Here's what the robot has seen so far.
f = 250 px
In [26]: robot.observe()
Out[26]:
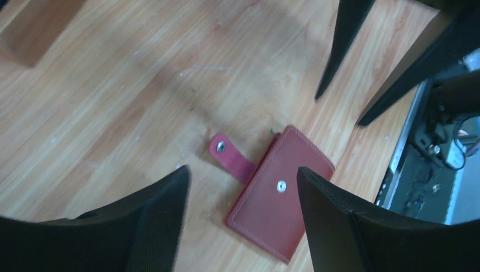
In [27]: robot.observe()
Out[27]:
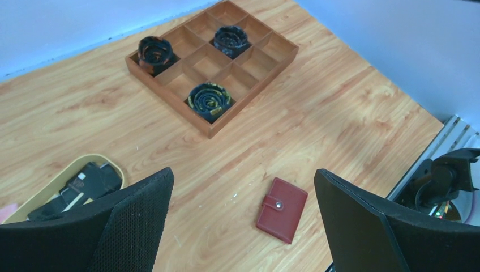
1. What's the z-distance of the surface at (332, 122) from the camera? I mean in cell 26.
0.281 m
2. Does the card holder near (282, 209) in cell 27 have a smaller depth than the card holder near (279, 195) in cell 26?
no
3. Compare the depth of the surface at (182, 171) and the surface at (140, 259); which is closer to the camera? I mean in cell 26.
the surface at (140, 259)
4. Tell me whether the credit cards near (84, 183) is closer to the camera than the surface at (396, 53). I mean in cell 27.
yes
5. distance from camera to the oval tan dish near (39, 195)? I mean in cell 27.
0.397 m
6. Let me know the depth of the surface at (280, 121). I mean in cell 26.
0.255 m
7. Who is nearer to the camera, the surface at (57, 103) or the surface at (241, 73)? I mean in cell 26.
the surface at (57, 103)
